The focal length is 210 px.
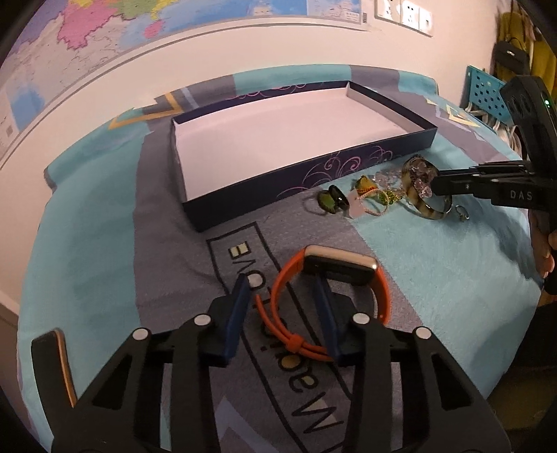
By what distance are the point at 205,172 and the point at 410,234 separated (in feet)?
0.63

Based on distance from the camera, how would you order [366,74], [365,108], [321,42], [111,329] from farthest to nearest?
1. [366,74]
2. [321,42]
3. [365,108]
4. [111,329]

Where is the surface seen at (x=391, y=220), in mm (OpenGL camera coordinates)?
(89, 4, -155)

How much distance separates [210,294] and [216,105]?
9.77 inches

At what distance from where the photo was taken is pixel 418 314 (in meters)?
0.11

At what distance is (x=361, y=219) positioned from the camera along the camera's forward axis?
0.16m

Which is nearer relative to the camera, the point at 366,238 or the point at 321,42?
the point at 366,238

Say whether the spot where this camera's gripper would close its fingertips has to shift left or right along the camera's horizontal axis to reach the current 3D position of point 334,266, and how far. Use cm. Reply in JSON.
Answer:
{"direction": "right", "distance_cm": 2.9}

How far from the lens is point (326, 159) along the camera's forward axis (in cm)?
15.8

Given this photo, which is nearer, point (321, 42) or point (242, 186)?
point (242, 186)

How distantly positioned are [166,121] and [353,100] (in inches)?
13.05

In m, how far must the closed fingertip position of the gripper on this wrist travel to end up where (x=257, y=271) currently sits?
0.02

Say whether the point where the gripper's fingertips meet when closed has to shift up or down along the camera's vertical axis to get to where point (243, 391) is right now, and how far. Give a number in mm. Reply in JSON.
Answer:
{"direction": "down", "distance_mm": 55}

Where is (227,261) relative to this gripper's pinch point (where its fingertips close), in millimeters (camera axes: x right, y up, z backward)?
(-35, 10, -9)

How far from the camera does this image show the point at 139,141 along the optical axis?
0.27 metres

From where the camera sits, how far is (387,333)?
6.5 centimetres

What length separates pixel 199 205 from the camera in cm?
13.7

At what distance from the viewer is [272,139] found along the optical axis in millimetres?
227

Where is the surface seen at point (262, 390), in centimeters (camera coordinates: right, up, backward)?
(-0.9, -8.8, -8.8)

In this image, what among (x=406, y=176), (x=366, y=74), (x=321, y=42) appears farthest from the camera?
(x=366, y=74)

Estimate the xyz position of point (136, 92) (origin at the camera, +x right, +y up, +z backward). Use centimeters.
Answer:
(-25.4, 23.4, -25.9)

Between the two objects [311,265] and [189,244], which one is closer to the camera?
[311,265]

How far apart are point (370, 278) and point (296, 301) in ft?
0.15

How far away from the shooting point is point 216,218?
15.3cm

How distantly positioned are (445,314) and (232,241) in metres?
0.16

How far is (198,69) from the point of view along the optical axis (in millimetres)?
283

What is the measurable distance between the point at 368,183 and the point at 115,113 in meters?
0.42
